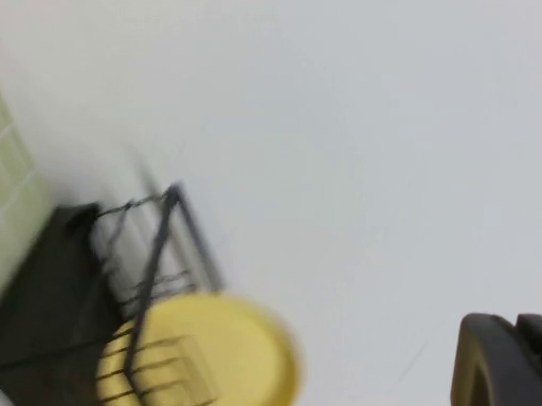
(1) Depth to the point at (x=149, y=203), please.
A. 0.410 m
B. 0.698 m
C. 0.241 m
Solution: B
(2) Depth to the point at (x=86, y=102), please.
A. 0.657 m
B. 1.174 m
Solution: A
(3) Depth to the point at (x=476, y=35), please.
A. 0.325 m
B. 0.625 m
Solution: B
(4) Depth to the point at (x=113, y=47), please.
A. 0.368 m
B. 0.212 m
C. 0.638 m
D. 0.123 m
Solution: C
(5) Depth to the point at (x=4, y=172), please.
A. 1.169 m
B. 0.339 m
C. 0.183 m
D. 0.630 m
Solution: D
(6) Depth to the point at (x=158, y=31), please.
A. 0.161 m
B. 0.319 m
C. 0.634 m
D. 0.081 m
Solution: C
